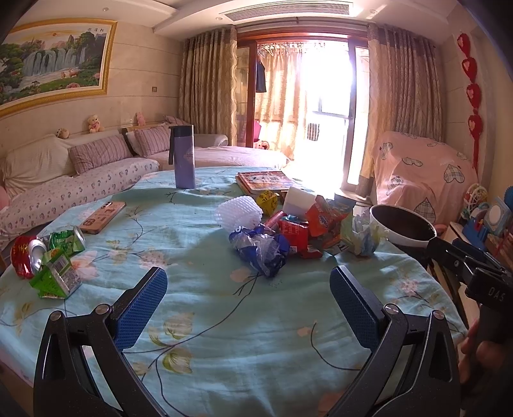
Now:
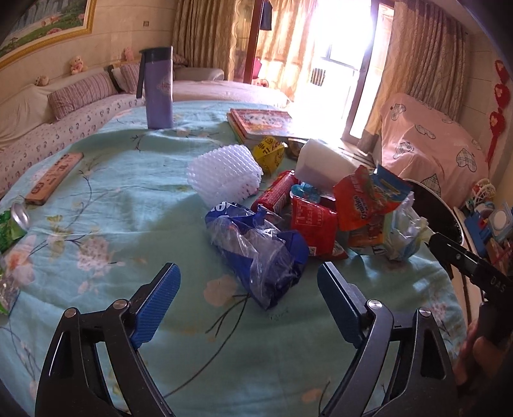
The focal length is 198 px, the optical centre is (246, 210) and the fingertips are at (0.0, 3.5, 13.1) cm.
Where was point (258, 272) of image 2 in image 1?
[261, 256]
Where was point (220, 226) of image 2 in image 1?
[239, 238]
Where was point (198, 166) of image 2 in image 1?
[221, 209]
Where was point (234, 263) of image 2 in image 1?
[247, 254]
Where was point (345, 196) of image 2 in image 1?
[313, 217]
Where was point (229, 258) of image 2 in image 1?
[244, 252]
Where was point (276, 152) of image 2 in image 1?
[271, 199]
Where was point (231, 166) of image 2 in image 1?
[242, 208]
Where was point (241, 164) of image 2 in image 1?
[248, 206]
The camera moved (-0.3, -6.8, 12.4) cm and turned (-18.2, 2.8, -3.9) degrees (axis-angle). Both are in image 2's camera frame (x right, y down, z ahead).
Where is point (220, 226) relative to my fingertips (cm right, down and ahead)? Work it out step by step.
Same point in image 1: (239, 238)
Lens distortion: small
Corrected for the turn = (239, 238) rotated by (18.2, -2.8, 3.9) degrees = (229, 174)
Parallax in y = 174 - 226 = -52 px
Pixels from centre = 174 - 210 = -36 px
Depth = (focal length * move down - pixels from centre * move ahead) / parallax = (198 * (-6.8) - (-36) * 12.4) / (-52) = (-1346.4 - (-446.4)) / (-52) = -900 / (-52) = 17.3 cm
Right of the camera = (x - centre x) * depth / focal length = (220 - 246) * 17.3 / 198 = -2.3 cm
Down from the camera = (y - centre y) * depth / focal length = (226 - 210) * 17.3 / 198 = 1.4 cm
From the fingertips = (right, down, depth) - fingertips = (-2.3, 1.4, 17.3) - (0.0, 3.5, 13.1) = (-2.3, -2.1, 4.2) cm
Would the fingertips close on that exact spot? no
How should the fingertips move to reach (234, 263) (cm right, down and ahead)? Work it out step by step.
Same point in image 1: (247, 254)
Lens distortion: small
Corrected for the turn = (247, 254) rotated by (18.2, -2.8, 3.9) degrees = (237, 190)
Parallax in y = 190 - 263 = -73 px
Pixels from centre = 190 - 210 = -20 px
Depth = (focal length * move down - pixels from centre * move ahead) / parallax = (198 * (-6.8) - (-20) * 12.4) / (-73) = (-1346.4 - (-248)) / (-73) = -1098.4 / (-73) = 15.0 cm
Right of the camera = (x - centre x) * depth / focal length = (234 - 246) * 15.0 / 198 = -0.9 cm
Down from the camera = (y - centre y) * depth / focal length = (263 - 210) * 15.0 / 198 = 4.0 cm
From the fingertips = (right, down, depth) - fingertips = (-0.9, 4.0, 15.0) - (0.0, 3.5, 13.1) = (-0.9, 0.5, 1.9) cm
Would the fingertips close on that exact spot? no
